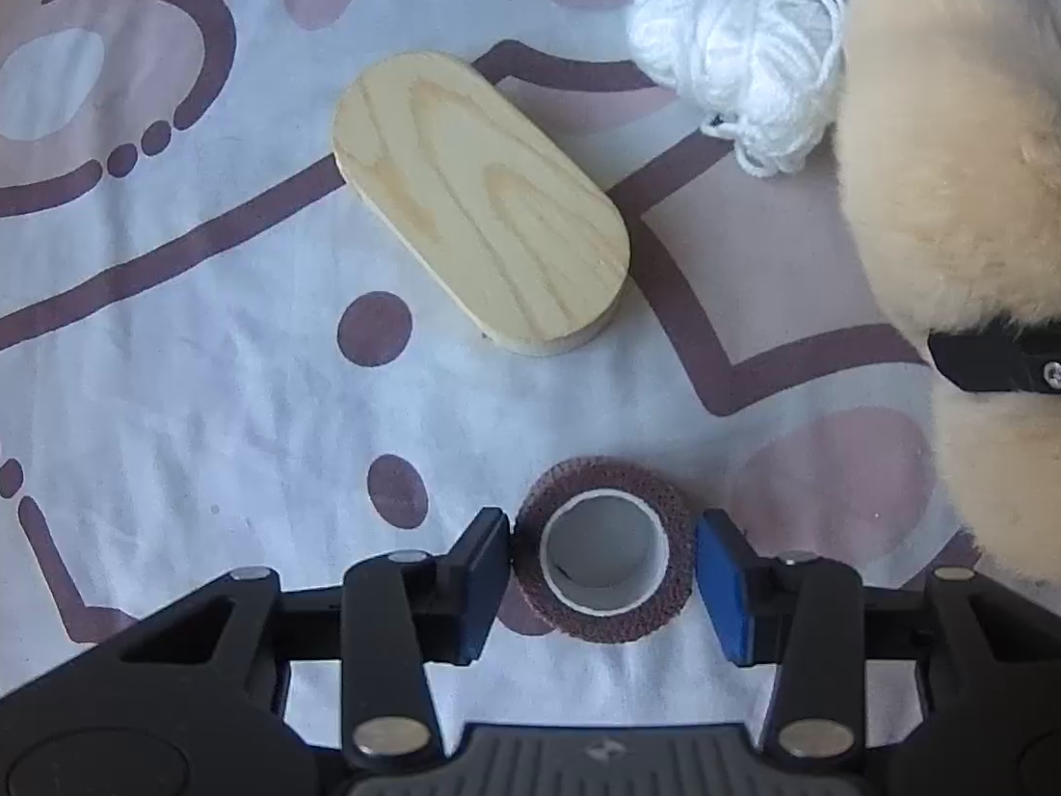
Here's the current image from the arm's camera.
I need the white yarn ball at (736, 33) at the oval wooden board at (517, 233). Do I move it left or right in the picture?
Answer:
Left.
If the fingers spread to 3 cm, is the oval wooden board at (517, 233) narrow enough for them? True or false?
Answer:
False.
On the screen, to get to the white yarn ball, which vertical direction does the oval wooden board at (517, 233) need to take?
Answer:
Up.
